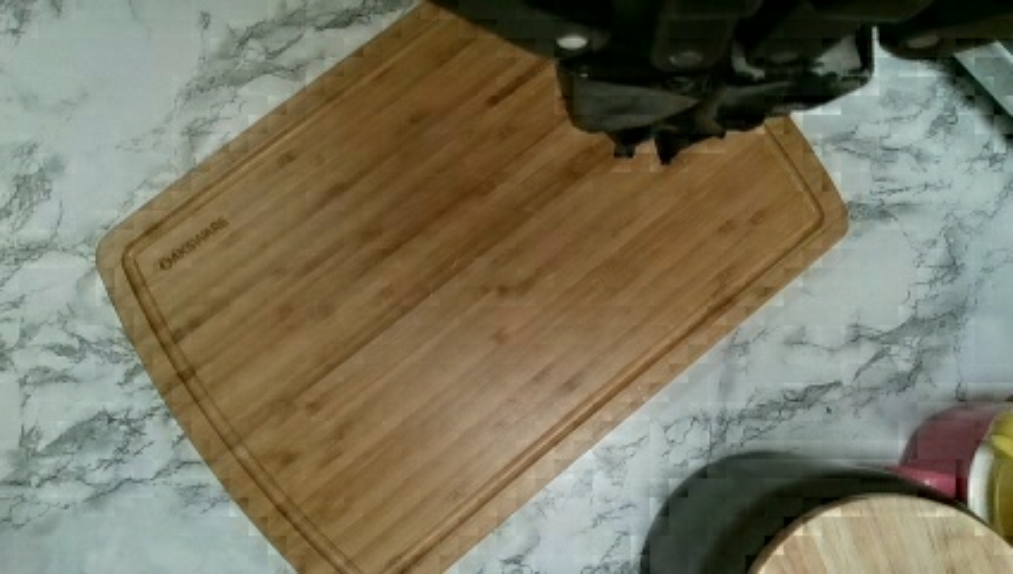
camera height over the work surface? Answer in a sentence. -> It's 0.470 m up.
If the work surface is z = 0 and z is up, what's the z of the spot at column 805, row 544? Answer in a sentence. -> It's 0.144 m up.
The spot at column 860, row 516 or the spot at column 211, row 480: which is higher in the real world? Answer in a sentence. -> The spot at column 860, row 516 is higher.
